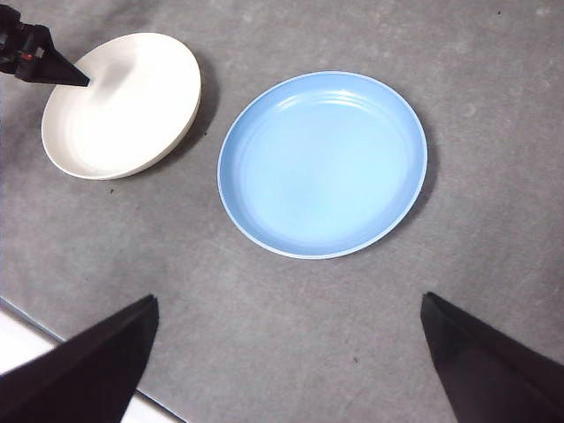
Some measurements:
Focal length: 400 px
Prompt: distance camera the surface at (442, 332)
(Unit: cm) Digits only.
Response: 10.6

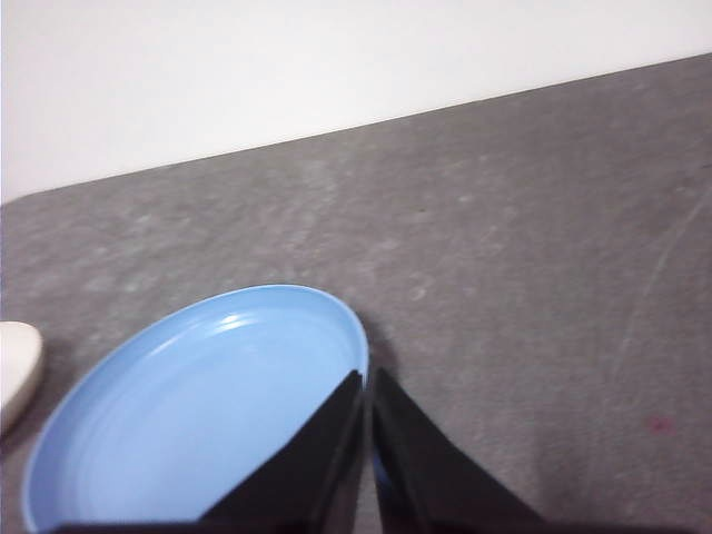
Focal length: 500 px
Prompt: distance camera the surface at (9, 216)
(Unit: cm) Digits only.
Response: 82.3

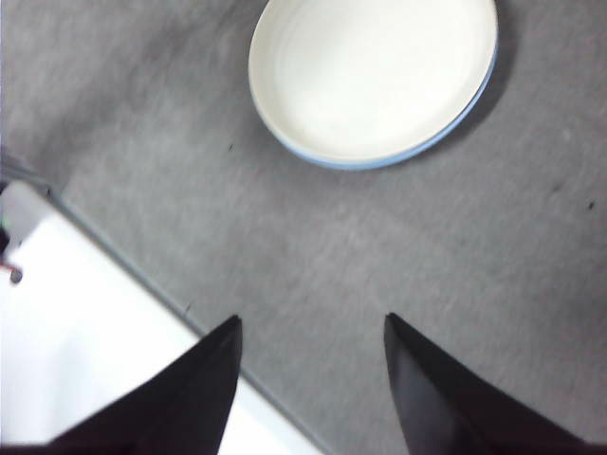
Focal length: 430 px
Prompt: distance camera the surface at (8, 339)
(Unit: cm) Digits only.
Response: 45.2

